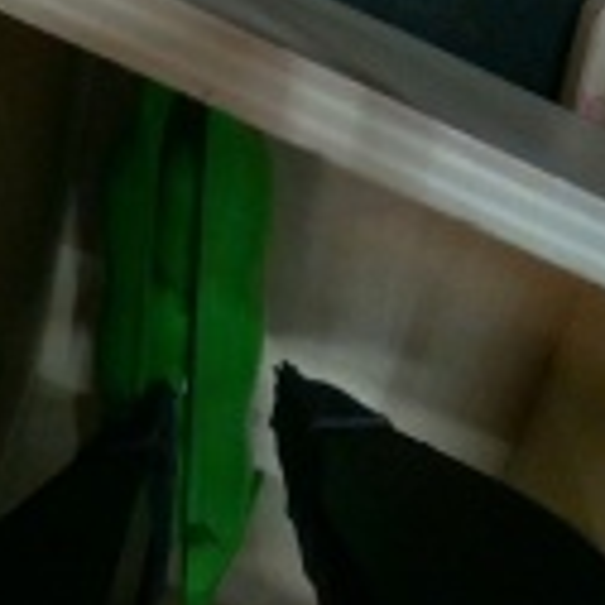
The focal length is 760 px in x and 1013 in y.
<question>Estimate how far from the lens the surface at <496, 352> is. Report lengths in inches. No need to be exact.</question>
<answer>About 7 inches.</answer>
<question>Under 10 inches from the camera, the surface at <300, 232>? Yes or no?</question>
<answer>yes</answer>
<question>In this photo, does the surface at <386, 362> lie less than 3 inches from the point the shot was taken from? Yes or no?</question>
<answer>no</answer>
<question>Quick check: how far is the surface at <410, 314> from the surface at <300, 597> (inches)? No need to be exact.</question>
<answer>They're about 2 inches apart.</answer>
<question>Work out how far the surface at <410, 314> is from the camera's viewpoint. Report lengths in inches. No need to be exact.</question>
<answer>Roughly 6 inches from the viewpoint.</answer>
<question>Guess how far the surface at <300, 597> is from the lens. Report lengths in inches. No need to be exact.</question>
<answer>It's about 7 inches away.</answer>
